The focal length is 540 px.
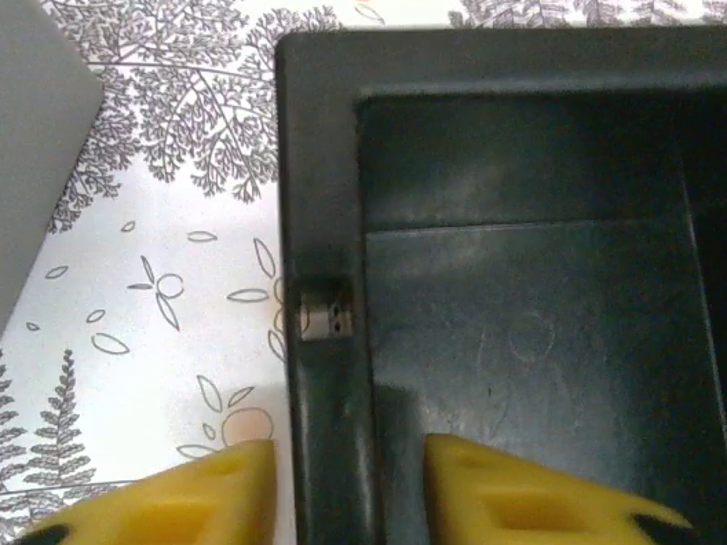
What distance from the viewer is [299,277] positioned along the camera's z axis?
0.206ft

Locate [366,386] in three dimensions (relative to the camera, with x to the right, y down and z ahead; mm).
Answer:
(0, 13, 64)

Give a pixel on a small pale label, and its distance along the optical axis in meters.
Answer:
(333,322), 0.064 meters

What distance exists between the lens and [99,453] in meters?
0.129

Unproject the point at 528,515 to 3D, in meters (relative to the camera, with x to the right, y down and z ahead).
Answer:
(0.022, 0.033, 0.074)

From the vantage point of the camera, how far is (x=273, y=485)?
3.16 inches

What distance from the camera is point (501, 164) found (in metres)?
0.096

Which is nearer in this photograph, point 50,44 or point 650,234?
point 50,44

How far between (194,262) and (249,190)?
0.024m

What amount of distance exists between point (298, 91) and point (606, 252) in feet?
0.361

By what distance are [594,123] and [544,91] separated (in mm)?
16

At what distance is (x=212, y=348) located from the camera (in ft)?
0.445

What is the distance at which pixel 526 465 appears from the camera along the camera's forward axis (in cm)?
8.0

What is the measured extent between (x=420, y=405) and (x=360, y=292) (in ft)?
0.261

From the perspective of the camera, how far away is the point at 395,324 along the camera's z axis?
0.452 ft

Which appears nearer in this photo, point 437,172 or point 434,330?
point 437,172

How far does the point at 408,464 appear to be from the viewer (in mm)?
133

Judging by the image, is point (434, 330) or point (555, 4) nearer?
point (434, 330)
